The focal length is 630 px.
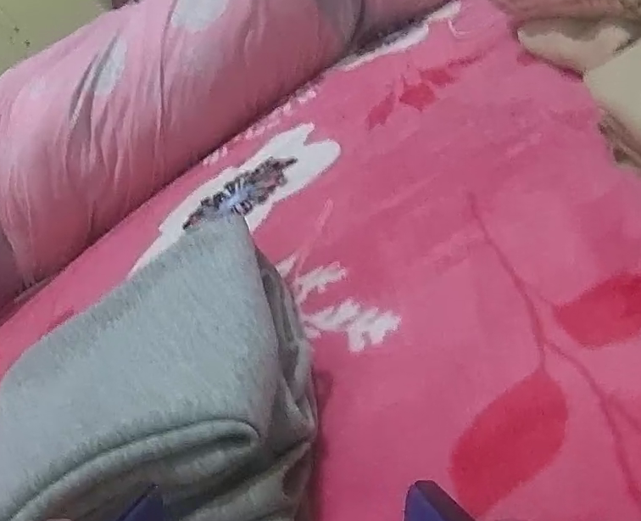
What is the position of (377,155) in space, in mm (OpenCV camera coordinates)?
(48, -89, 528)

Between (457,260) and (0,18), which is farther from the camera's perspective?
(0,18)

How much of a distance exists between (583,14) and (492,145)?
124 mm

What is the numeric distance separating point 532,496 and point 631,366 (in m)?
0.059

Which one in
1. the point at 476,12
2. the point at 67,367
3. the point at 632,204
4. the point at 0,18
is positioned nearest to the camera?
the point at 632,204

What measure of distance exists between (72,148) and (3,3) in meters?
1.741

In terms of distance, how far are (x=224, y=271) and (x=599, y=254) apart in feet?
0.612

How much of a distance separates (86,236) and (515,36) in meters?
0.580

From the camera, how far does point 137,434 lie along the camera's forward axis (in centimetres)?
22.3

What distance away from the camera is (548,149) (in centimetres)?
37.3

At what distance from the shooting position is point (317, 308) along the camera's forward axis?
1.144ft

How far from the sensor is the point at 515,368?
226 mm

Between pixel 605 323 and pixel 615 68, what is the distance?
185 millimetres

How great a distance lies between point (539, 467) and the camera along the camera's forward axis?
18.0cm

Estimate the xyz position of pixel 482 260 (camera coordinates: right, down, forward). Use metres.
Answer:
(0.078, -0.001, 0.302)

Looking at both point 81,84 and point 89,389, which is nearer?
point 89,389

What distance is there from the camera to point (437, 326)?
275mm

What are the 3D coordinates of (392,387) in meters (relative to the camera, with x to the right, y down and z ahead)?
(0.030, 0.052, 0.256)

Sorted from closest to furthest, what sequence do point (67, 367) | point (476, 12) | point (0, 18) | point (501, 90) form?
point (67, 367)
point (501, 90)
point (476, 12)
point (0, 18)

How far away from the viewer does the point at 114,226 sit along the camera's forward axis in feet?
2.613

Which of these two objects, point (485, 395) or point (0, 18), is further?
point (0, 18)

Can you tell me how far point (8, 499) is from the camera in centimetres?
22.1

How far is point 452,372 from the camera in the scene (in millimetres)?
242
